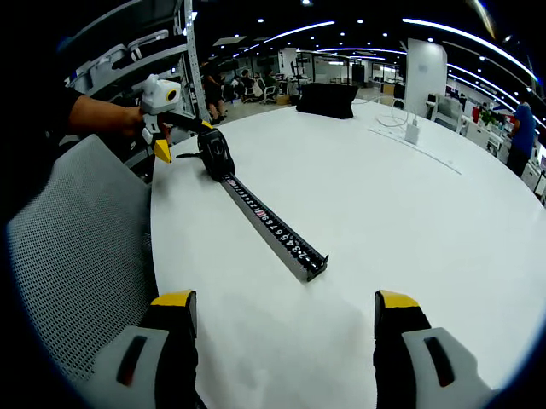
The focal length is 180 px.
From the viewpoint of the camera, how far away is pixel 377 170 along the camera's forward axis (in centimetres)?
28.9

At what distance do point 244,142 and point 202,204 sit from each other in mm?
243

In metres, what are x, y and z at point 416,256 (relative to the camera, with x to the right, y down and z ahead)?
(0.156, 0.054, 0.158)

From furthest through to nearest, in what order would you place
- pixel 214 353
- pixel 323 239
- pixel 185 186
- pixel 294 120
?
1. pixel 294 120
2. pixel 185 186
3. pixel 323 239
4. pixel 214 353

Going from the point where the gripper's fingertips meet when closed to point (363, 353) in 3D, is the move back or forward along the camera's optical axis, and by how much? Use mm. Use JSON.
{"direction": "back", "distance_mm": 24}

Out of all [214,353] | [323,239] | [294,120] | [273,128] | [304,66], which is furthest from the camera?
[304,66]

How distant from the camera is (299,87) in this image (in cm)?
447.3

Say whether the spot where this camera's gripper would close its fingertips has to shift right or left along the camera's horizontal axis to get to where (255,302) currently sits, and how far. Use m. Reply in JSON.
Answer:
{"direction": "left", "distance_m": 0.026}

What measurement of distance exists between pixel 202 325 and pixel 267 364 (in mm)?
69

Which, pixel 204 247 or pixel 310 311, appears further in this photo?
pixel 204 247

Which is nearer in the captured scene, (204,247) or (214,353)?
(214,353)

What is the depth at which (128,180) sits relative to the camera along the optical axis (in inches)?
11.08

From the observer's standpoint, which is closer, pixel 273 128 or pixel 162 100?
pixel 162 100

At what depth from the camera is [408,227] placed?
19.0cm

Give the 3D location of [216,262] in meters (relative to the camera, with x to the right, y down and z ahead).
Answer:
(-0.070, 0.060, 0.186)

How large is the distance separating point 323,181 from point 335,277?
16.1 cm

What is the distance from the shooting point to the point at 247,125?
1.864ft

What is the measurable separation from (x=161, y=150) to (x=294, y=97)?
5.006 metres

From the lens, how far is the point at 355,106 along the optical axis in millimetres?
727

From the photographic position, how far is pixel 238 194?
10.05 inches

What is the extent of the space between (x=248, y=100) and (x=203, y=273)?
5747 mm

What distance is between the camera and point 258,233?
211 millimetres

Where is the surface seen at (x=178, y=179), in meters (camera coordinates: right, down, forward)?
(-0.217, -0.064, 0.343)

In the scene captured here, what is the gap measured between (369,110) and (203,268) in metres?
0.876

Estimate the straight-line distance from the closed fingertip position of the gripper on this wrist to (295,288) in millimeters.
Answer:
36

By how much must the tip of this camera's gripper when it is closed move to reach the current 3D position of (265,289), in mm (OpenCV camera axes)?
(-17, 14, 34)

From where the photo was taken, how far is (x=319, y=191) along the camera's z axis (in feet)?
0.850
